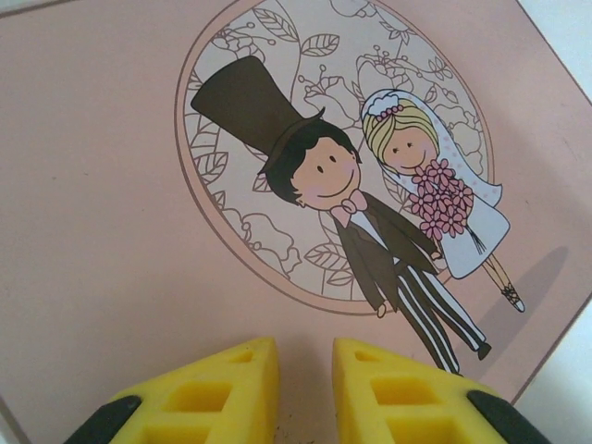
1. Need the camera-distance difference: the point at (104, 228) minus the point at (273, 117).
Approximately -2.7 cm
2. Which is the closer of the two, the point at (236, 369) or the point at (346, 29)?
The point at (236, 369)
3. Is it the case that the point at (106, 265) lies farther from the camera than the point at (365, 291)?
No
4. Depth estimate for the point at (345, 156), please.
Approximately 12.1 cm
